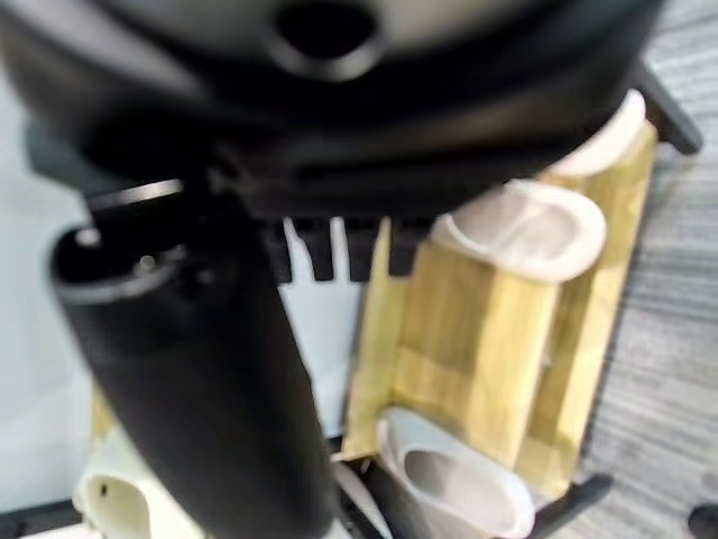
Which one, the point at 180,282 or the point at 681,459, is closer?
the point at 180,282

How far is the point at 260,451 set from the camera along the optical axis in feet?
0.275

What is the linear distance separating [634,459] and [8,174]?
0.903 metres

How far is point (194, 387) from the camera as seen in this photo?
7.0 cm

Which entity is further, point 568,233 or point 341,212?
point 568,233

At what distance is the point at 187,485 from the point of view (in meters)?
0.083

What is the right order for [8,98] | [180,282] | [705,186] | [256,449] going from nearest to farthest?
[180,282] < [256,449] < [8,98] < [705,186]

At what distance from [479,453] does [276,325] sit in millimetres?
467

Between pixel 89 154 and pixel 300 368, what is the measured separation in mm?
63

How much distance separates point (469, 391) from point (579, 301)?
218mm

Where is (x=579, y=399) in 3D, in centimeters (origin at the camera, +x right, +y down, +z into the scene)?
(34.7, 19.0, 53.0)

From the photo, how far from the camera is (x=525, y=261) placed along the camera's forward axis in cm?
39.7

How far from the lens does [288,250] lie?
0.127 meters

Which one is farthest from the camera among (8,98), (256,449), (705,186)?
(705,186)

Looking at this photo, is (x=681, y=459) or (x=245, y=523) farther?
(x=681, y=459)

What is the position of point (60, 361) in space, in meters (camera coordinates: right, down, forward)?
(-0.325, 0.091, 0.366)

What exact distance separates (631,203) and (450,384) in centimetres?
36.1

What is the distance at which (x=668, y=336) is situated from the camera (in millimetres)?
516

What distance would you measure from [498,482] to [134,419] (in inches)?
17.74

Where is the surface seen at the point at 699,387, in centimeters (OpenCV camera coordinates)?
(49.3, 15.9, 48.2)

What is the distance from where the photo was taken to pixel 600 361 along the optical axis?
1.695ft

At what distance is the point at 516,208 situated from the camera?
0.399 meters

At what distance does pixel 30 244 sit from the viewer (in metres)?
0.337
